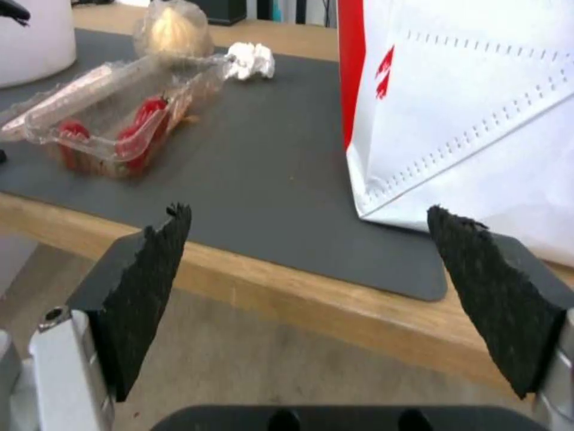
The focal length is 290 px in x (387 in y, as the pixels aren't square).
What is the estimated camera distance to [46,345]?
69mm

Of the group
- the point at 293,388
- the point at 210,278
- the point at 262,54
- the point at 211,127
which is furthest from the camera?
the point at 293,388

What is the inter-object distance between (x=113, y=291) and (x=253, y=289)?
0.342ft

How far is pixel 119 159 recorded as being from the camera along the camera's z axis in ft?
0.718

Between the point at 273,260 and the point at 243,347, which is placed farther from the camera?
the point at 243,347

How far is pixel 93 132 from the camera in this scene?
0.284 m

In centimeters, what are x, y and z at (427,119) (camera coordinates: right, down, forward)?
(8.4, -4.3, 17.4)

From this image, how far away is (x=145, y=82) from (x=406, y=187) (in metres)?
0.318

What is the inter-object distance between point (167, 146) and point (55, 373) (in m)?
0.239

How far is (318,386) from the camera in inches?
34.68

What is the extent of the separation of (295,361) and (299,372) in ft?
0.101

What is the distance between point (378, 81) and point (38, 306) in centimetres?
134.8

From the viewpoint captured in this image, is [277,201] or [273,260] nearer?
[273,260]

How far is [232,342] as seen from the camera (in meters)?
0.960

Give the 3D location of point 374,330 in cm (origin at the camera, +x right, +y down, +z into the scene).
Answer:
(5.0, 5.0, 16.8)

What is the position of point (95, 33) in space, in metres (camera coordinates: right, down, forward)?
(-0.380, -0.271, 0.571)

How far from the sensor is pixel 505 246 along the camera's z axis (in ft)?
0.299

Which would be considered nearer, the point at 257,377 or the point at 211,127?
the point at 211,127

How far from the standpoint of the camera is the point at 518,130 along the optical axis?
157 millimetres

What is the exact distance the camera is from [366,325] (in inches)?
6.62

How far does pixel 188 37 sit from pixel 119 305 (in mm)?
403

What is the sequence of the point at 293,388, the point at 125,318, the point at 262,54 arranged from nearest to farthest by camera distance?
the point at 125,318 < the point at 262,54 < the point at 293,388

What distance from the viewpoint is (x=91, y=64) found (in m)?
0.434
